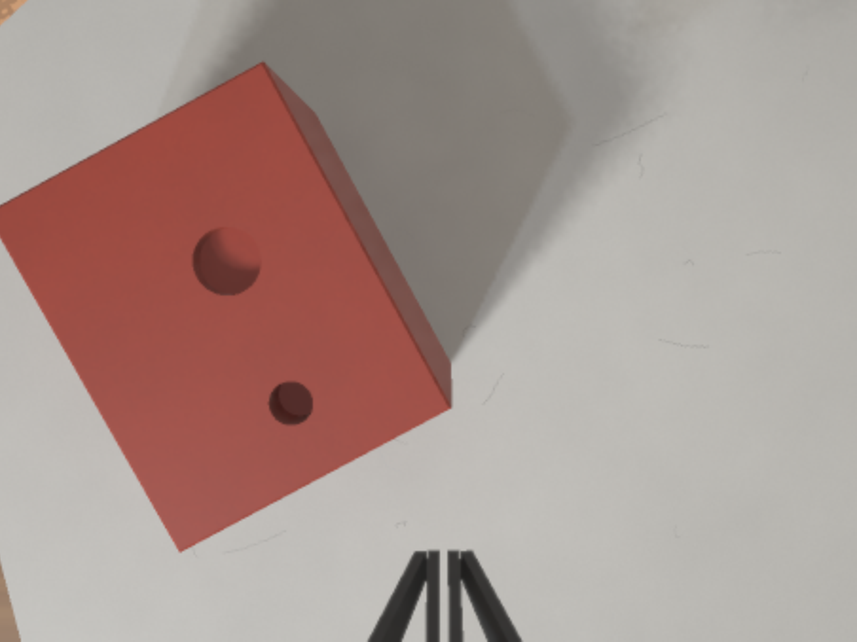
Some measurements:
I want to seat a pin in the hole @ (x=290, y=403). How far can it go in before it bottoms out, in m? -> 0.009
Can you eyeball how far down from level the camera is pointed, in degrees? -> 85
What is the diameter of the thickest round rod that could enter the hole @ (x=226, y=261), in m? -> 0.012
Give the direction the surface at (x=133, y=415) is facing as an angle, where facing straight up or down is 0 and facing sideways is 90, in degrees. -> 0
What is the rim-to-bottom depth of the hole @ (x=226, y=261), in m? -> 0.004
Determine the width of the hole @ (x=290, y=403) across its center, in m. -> 0.008
